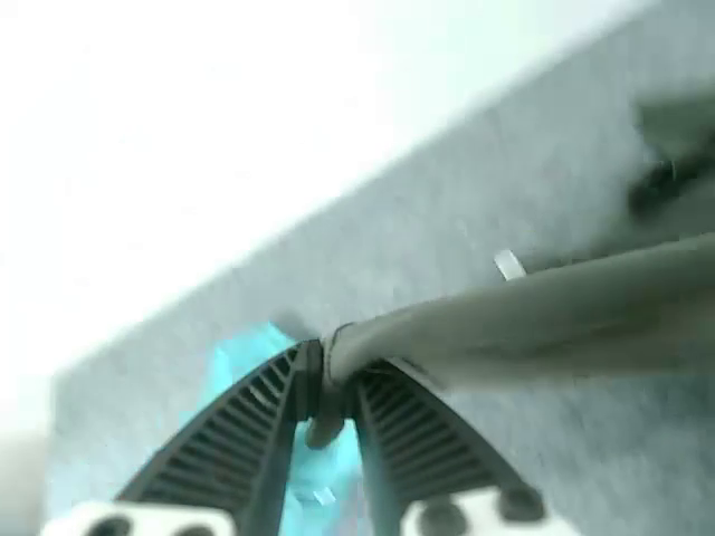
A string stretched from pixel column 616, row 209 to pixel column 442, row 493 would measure 32 centimeters.
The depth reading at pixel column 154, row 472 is 9 centimeters.
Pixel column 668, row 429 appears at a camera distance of 30 centimeters.
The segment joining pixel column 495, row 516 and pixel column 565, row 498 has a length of 28 centimeters.
